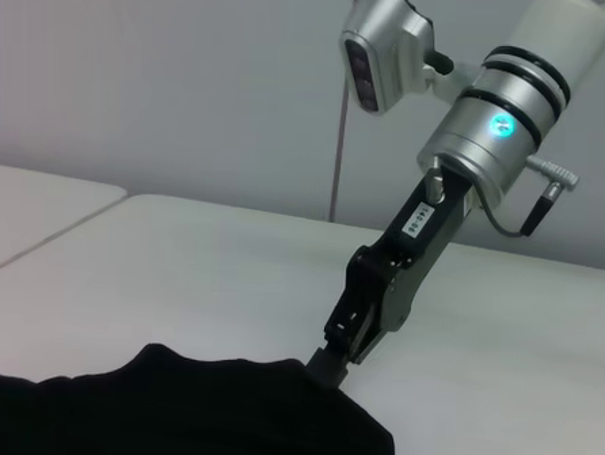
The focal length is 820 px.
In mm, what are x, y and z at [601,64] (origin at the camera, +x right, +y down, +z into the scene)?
(262, -143, 722)

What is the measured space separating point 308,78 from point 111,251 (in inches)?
9.94

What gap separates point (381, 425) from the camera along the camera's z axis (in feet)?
1.466

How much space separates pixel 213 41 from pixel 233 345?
1.196 ft

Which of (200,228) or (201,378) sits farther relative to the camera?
(200,228)

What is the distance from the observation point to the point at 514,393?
1.673 feet

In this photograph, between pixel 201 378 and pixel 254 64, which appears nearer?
pixel 201 378

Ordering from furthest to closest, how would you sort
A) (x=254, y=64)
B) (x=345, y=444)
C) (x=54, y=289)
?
1. (x=254, y=64)
2. (x=54, y=289)
3. (x=345, y=444)

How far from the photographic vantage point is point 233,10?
778 millimetres

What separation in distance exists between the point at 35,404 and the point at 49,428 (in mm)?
26

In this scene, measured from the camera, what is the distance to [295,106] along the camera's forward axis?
2.608 ft

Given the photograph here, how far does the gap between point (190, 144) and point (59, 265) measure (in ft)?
0.781

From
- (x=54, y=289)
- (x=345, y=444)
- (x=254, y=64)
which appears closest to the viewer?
(x=345, y=444)

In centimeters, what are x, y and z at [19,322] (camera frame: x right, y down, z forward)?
(-18.1, 6.1, 53.9)

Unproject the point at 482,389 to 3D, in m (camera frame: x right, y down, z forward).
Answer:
(0.110, 0.099, 0.512)

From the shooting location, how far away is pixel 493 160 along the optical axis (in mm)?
446

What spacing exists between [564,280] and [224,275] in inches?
11.51

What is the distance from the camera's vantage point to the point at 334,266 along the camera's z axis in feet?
2.256

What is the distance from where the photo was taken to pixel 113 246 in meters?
0.685

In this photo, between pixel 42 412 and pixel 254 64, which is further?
pixel 254 64

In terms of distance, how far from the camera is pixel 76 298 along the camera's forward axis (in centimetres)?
58.4

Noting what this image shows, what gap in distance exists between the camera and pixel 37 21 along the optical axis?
826mm
